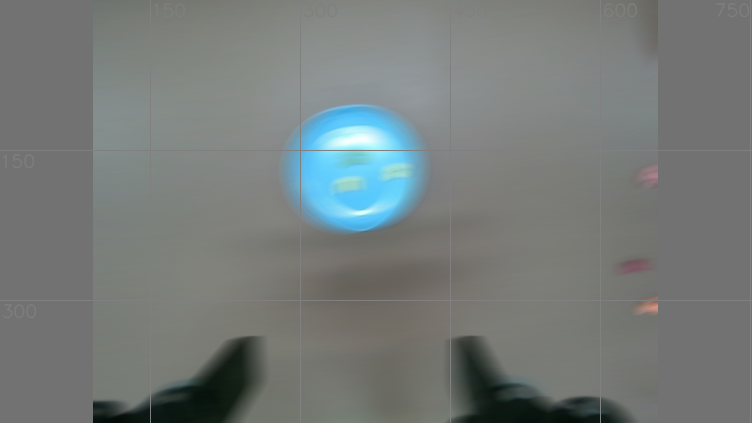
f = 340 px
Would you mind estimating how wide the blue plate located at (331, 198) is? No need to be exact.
~0.20 meters.
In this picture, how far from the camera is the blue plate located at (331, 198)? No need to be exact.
~0.56 meters.
